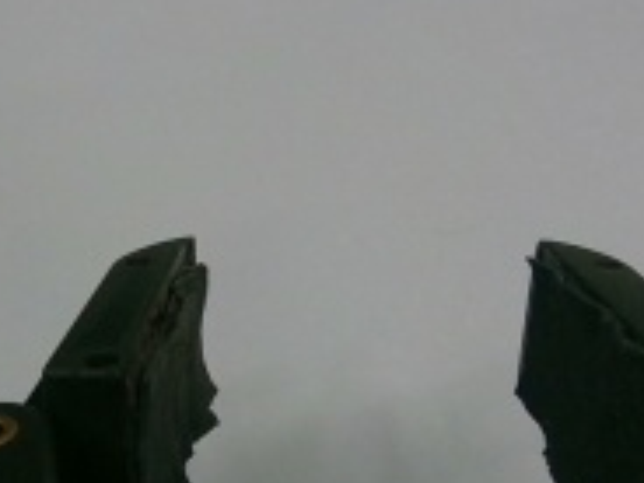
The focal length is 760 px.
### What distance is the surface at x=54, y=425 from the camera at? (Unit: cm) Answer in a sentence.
The range from the camera to the surface at x=54, y=425 is 7.2cm.

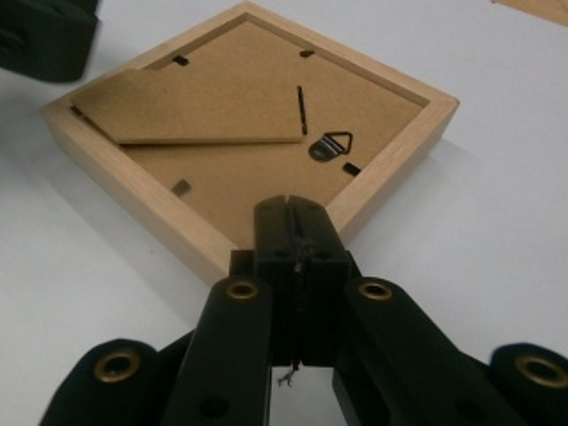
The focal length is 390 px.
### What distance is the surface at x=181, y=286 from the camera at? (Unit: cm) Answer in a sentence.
The range from the camera to the surface at x=181, y=286 is 13.7cm.

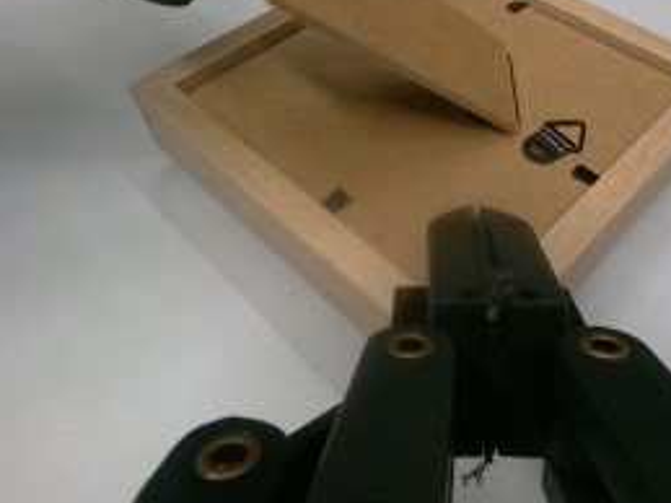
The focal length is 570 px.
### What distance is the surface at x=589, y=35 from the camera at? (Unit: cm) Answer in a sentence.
The range from the camera to the surface at x=589, y=35 is 15.8cm.

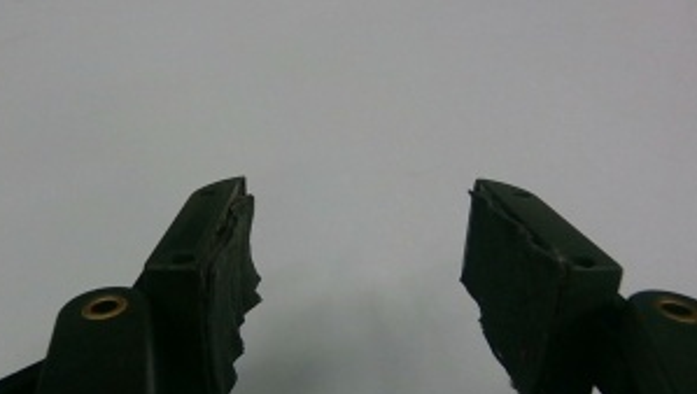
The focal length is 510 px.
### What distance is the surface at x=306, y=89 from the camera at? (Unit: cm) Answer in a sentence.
The range from the camera to the surface at x=306, y=89 is 25.3cm.

